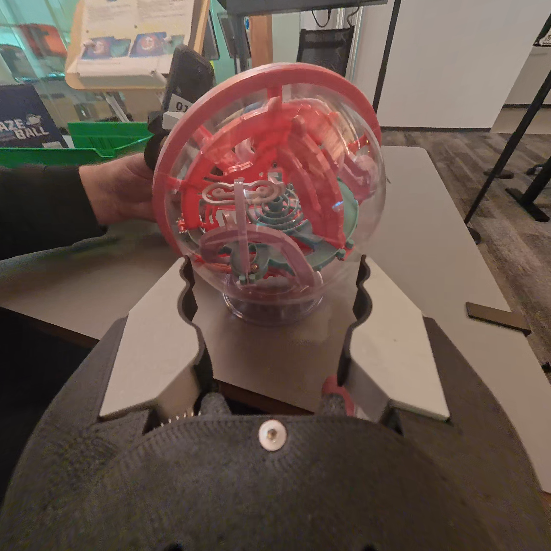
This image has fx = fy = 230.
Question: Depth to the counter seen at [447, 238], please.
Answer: Approximately 12 inches.

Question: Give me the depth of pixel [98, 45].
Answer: Approximately 20 inches.

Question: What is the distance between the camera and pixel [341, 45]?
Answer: Approximately 70 inches.

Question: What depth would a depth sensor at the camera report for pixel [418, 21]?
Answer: Approximately 121 inches.

